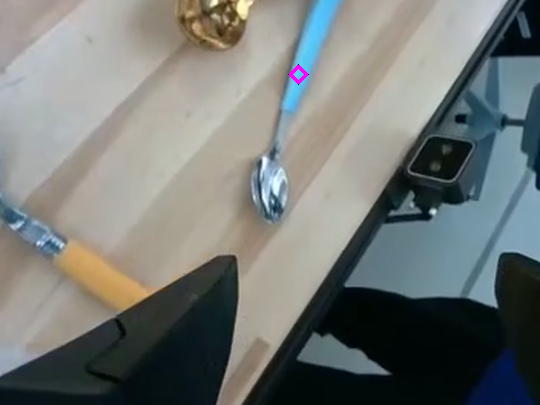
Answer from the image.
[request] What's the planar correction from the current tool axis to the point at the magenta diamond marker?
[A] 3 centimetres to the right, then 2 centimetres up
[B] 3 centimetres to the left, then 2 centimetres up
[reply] [B] 3 centimetres to the left, then 2 centimetres up
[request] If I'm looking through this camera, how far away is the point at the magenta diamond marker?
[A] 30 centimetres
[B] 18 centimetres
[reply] [A] 30 centimetres
